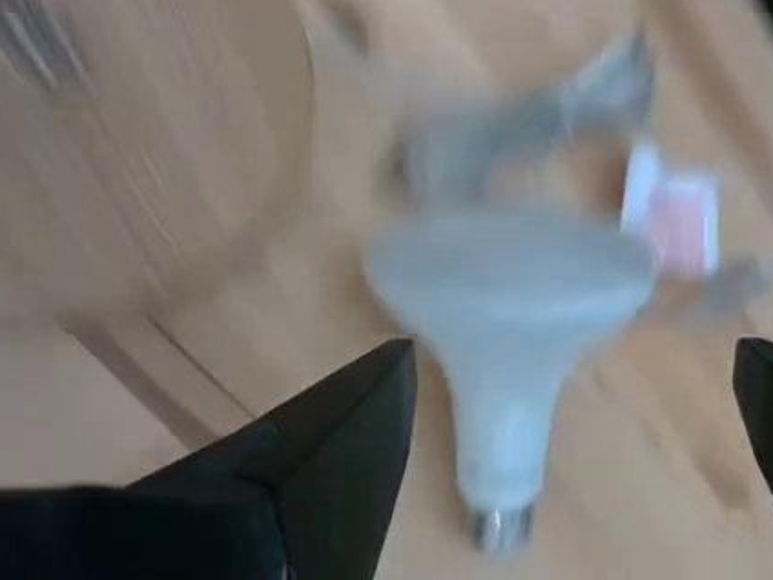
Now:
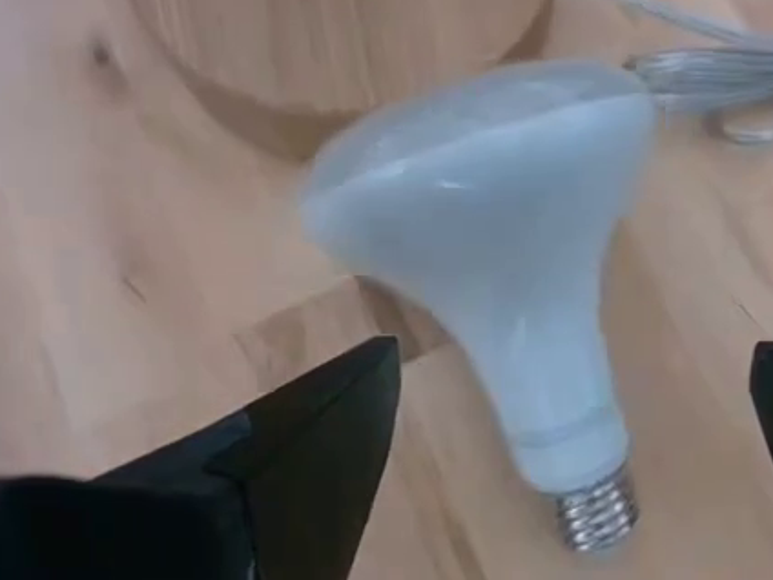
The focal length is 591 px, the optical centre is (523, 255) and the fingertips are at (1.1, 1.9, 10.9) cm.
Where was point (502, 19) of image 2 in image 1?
[279, 135]
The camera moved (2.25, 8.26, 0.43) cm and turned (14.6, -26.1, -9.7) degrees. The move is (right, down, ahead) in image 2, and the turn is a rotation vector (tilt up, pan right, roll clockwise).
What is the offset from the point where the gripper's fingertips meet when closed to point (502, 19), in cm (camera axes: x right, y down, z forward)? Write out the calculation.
In image 1: (279, 135)
Lens distortion: small
Corrected for the turn = (279, 135) rotated by (-14.6, 26.1, 9.7) degrees = (572, 278)
Shift in y = 278 − 19 = 259 px
Pixels from centre = 278 − 255 = 23 px
Depth = (focal length × move down − pixels from centre × move ahead) / shift = (591 × 8.26 − 23 × 0.43) / 259 = (4881.66 − 9.89) / 259 = 4871.77 / 259 = 18.8 cm
Right of the camera = (x − centre x) × depth / focal length = (502 − 523) × 18.8 / 591 = -0.7 cm
Down from the camera = (y − centre y) × depth / focal length = (19 − 255) × 18.8 / 591 = -7.5 cm
From the fingertips = (right, down, depth) − fingertips = (-0.7, -7.5, 18.8) − (1.1, 1.9, 10.9) = (-1.8, -9.4, 7.9) cm
Between the fingers? no
